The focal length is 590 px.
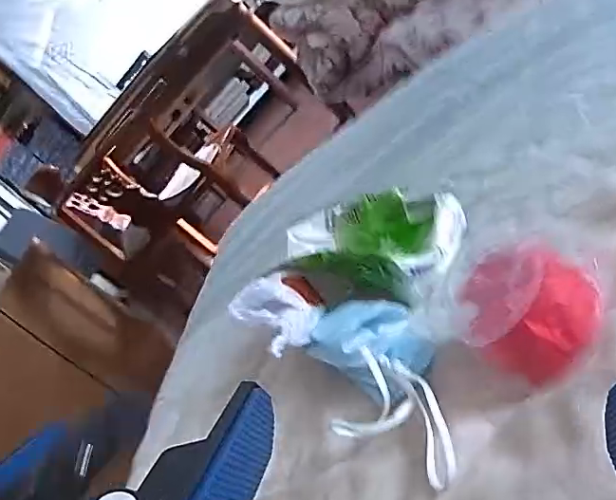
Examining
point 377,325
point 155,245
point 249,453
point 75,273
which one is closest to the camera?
point 249,453

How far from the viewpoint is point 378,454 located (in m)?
0.23

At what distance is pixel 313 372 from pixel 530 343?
0.488 ft

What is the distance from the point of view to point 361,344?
245 mm

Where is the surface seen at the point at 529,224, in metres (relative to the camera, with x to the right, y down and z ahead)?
(0.095, -0.011, 0.239)

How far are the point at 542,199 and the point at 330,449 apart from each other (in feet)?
0.48

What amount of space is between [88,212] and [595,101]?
5.382 feet

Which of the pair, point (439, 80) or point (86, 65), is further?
point (86, 65)

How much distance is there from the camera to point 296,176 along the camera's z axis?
0.53 metres

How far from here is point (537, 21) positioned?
355 mm

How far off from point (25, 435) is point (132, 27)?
2932 mm

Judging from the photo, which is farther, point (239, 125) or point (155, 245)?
point (239, 125)

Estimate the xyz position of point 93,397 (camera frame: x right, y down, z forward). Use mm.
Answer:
(-497, 325, 1236)

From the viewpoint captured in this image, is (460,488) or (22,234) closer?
(460,488)

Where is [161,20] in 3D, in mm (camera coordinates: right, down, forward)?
(-939, -1359, 3295)

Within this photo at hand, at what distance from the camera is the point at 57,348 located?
1.29 m

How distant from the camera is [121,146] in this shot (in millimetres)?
1513

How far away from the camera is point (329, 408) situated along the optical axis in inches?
10.76

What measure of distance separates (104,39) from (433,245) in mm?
3512

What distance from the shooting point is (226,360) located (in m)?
0.41

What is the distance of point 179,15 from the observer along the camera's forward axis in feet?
10.86

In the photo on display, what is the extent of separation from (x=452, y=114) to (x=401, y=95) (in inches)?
3.99

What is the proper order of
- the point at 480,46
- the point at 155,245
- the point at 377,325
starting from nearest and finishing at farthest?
the point at 377,325 → the point at 480,46 → the point at 155,245
